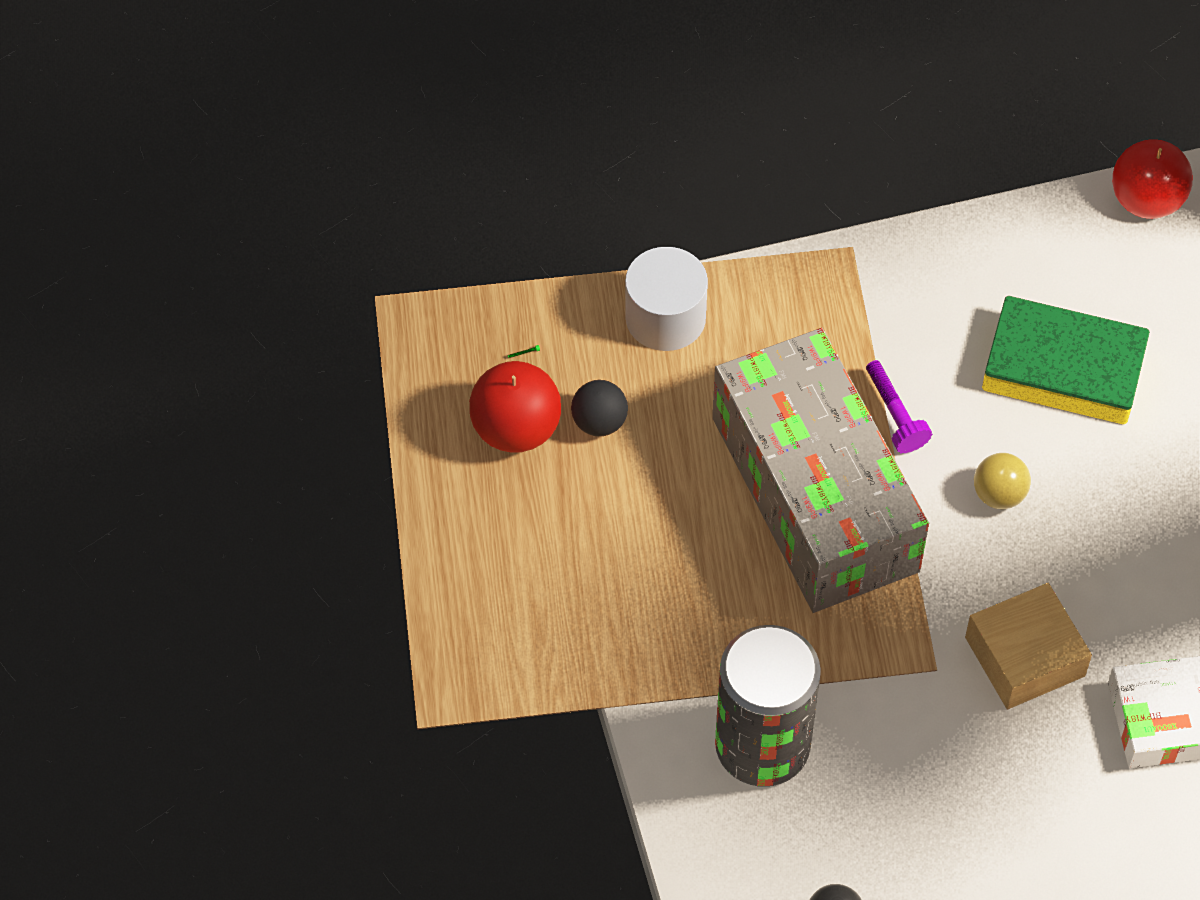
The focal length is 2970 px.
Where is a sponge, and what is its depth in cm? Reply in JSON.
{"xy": [1066, 359], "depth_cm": 217.7}
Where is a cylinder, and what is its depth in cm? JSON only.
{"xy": [666, 298], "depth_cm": 217.7}
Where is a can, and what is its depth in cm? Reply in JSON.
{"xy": [766, 705], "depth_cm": 193.2}
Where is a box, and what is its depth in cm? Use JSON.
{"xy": [819, 470], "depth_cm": 207.5}
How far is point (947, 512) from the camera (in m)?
2.144
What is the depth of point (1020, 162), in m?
3.436
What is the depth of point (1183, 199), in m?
2.244
